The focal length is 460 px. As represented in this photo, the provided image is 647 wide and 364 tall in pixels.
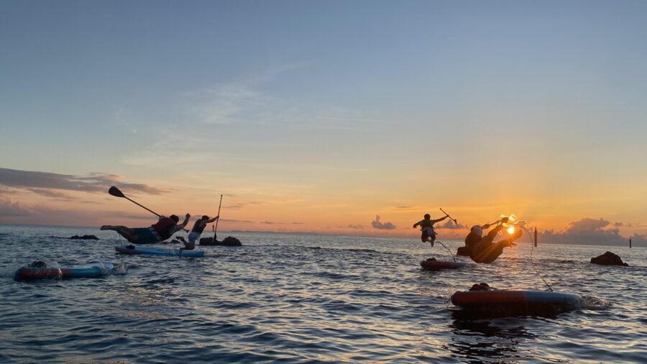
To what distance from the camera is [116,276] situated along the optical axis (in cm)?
2130

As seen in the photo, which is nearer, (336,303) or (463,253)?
(336,303)

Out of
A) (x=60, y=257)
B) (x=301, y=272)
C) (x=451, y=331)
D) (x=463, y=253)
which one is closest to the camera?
(x=451, y=331)

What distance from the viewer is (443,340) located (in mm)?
10953

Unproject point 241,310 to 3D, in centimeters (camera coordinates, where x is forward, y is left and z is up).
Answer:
(1405, 252, -396)

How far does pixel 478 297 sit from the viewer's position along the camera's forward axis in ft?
48.0

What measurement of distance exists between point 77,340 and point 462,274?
79.2 ft

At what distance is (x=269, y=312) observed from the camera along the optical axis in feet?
45.5

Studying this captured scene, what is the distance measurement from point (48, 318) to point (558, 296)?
604 inches

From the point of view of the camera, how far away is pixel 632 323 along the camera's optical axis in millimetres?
13883

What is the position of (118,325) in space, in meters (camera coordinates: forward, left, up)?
(11.37, 5.11, -3.58)

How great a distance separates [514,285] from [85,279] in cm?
2103

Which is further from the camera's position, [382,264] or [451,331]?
[382,264]

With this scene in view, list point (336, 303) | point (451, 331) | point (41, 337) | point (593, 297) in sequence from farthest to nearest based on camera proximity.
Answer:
point (593, 297) > point (336, 303) > point (451, 331) > point (41, 337)

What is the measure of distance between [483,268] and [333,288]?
19.7 meters

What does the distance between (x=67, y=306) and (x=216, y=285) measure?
7.01 metres

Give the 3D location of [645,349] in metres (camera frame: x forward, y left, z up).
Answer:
(10.62, -7.53, -3.92)

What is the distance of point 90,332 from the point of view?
1048 centimetres

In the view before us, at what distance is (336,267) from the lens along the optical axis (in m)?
32.2

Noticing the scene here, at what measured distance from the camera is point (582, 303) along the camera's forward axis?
16.2 meters

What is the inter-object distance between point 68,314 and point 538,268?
3763cm

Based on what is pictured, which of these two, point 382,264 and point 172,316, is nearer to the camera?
point 172,316

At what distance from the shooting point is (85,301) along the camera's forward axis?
47.8ft
